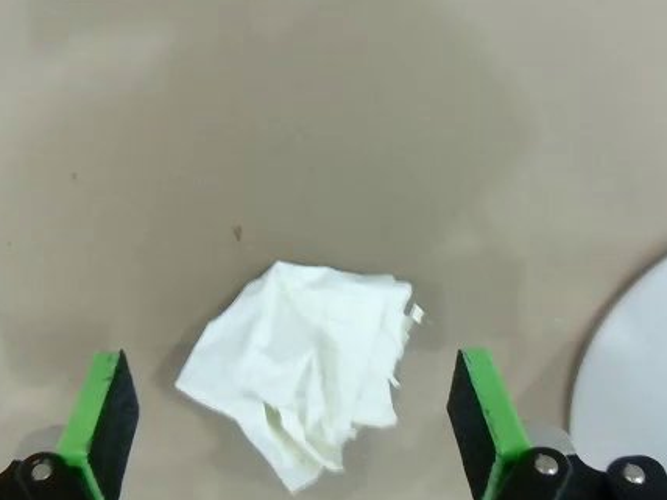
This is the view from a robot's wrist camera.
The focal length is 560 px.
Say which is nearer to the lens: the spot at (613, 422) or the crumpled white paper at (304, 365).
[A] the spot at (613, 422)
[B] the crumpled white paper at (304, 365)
B
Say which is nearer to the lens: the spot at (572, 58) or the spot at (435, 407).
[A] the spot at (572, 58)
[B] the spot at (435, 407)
A
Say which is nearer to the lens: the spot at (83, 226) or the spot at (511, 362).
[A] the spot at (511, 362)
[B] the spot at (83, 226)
B
